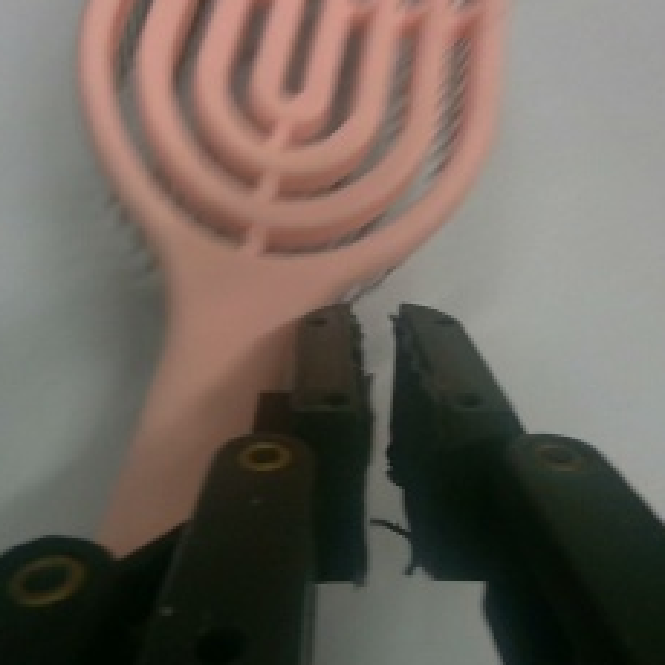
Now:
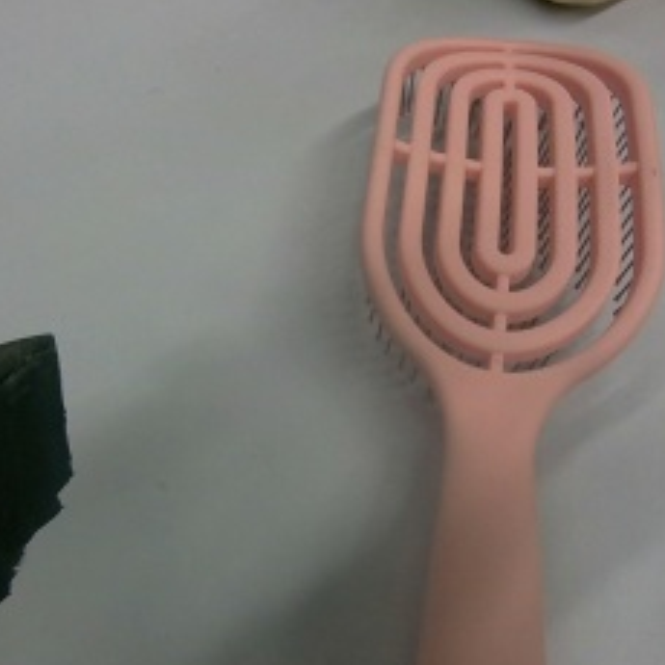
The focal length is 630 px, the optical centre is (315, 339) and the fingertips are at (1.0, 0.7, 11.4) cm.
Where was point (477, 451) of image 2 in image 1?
[205, 355]
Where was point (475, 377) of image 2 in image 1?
[220, 256]
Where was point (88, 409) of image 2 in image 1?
out of view
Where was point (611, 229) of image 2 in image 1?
[435, 83]
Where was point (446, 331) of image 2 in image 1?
[192, 191]
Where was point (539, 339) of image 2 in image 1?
[320, 212]
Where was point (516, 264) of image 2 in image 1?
[305, 110]
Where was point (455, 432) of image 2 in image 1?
[179, 328]
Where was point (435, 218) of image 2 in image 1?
[197, 38]
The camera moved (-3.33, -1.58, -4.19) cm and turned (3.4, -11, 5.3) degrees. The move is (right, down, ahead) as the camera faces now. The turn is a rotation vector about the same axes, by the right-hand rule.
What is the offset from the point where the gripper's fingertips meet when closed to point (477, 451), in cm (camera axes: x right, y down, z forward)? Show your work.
In image 1: (205, 355)
Lens distortion: small
Corrected for the turn = (205, 355) rotated by (-3.4, 11, -5.3) degrees = (330, 397)
Disparity in x = 330 − 477 = -147 px
Pixels from centre = 330 − 315 = 15 px
Depth = (focal length × move right − pixels from centre × move ahead) / disparity = (630 × (-3.33) − 15 × (-4.19)) / (-147) = (-2097.9 − (-62.85)) / (-147) = -2035.05 / (-147) = 13.8 cm
Right of the camera = (x − centre x) × depth / focal length = (477 − 315) × 13.8 / 630 = 3.5 cm
Down from the camera = (y − centre y) × depth / focal length = (451 − 339) × 13.8 / 630 = 2.5 cm
From the fingertips = (right, down, depth) − fingertips = (3.5, 2.5, 13.8) − (1.0, 0.7, 11.4) = (2.5, 1.8, 2.4) cm
Is that point where the fingertips would close? no
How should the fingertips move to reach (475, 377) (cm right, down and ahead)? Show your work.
In image 1: (220, 256)
Lens distortion: small
Corrected for the turn = (220, 256) rotated by (-3.4, 11, -5.3) degrees = (336, 298)
Disparity in x = 336 − 475 = -139 px
Pixels from centre = 336 − 315 = 21 px
Depth = (focal length × move right − pixels from centre × move ahead) / disparity = (630 × (-3.33) − 21 × (-4.19)) / (-139) = (-2097.9 − (-87.99)) / (-139) = -2009.91 / (-139) = 14.5 cm
Right of the camera = (x − centre x) × depth / focal length = (475 − 315) × 14.5 / 630 = 3.7 cm
Down from the camera = (y − centre y) × depth / focal length = (377 − 339) × 14.5 / 630 = 0.9 cm
From the fingertips = (right, down, depth) − fingertips = (3.7, 0.9, 14.5) − (1.0, 0.7, 11.4) = (2.7, 0.2, 3.1) cm
Is that point where the fingertips would close? no
